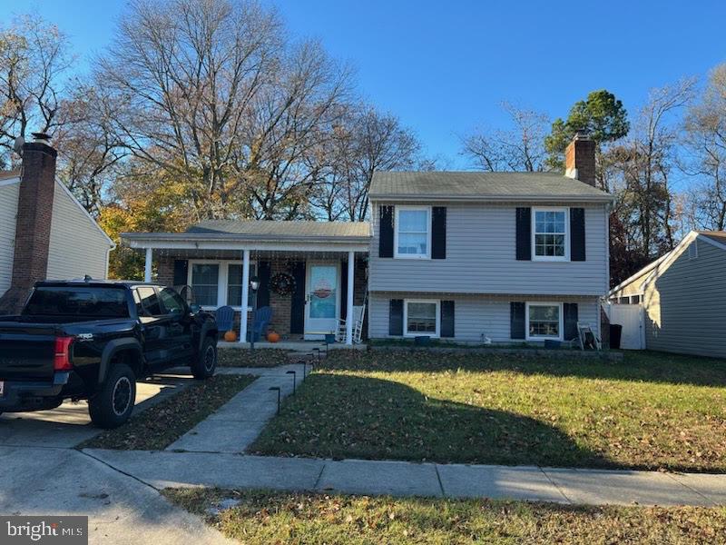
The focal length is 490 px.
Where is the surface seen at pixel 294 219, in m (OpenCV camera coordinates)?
(-4.30, -3.33, 30.75)

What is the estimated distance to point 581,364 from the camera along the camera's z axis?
38.8 ft

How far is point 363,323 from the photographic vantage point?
48.6 feet

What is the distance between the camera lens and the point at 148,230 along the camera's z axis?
24.5 meters

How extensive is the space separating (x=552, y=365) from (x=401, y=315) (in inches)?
174

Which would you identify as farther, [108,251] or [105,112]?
[105,112]

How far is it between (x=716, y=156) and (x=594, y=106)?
7370mm

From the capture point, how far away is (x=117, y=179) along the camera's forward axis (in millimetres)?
27125

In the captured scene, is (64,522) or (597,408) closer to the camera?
(64,522)

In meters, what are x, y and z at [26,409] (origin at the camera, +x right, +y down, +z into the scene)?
(-3.65, 1.48, 5.33)

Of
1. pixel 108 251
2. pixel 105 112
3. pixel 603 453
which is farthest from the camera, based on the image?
pixel 105 112

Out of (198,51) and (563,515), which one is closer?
(563,515)

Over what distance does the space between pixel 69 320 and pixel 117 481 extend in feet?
9.85

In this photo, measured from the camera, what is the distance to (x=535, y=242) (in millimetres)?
13867

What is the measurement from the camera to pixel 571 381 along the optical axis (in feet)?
31.5

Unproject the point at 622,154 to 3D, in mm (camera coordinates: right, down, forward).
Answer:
(15597, -7075, 29516)

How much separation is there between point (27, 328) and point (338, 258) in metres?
10.0

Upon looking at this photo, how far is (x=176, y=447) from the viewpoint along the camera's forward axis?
5426 mm

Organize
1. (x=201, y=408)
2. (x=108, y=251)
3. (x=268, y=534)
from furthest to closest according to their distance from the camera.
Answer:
(x=108, y=251) > (x=201, y=408) > (x=268, y=534)

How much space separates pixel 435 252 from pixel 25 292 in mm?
11482

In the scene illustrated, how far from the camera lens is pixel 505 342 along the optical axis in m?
14.0

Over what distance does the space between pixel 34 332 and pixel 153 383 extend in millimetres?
3771

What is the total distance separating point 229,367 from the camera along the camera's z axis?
10484 mm
